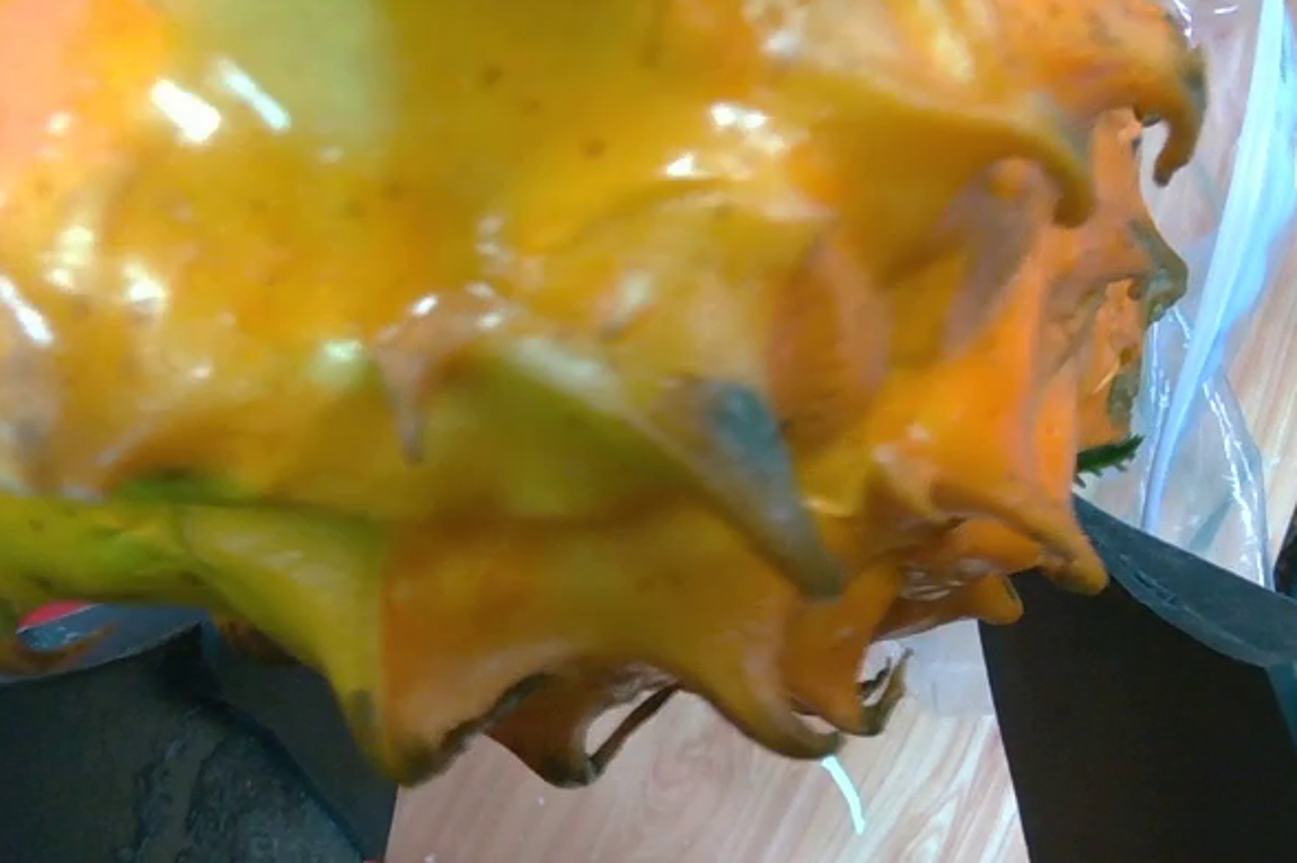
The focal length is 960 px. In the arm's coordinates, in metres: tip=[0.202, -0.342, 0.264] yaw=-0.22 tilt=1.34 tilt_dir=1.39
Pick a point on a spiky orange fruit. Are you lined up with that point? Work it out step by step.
Spiky orange fruit: at (472, 260)
Spot straight below the gripper: (710, 459)
Gap right in the image ≈ 0.003 m
Gap up in the image ≈ -0.020 m, ignoring height (the point only appears above the landing spot because of the viewpoint)
Image right, in the arm's axes = (cos(yaw), sin(yaw)) = (cos(-0.22), sin(-0.22)) = (0.976, -0.218)
Image up, in the arm's axes = (-sin(yaw), cos(yaw)) = (0.218, 0.976)
Move = gap right × image right + gap up × image up = 0.003 × (0.976, -0.218) + (-0.020) × (0.218, 0.976) = (-0.001, -0.020) m
Target = tip + move = (0.202, -0.342) + (-0.001, -0.020) = (0.201, -0.362) m
Length of the move = √((-0.001)² + (-0.020)²) = 0.02002 m
Lined up (within 0.02 m)? 0.02002 ≥ 0.02, so no
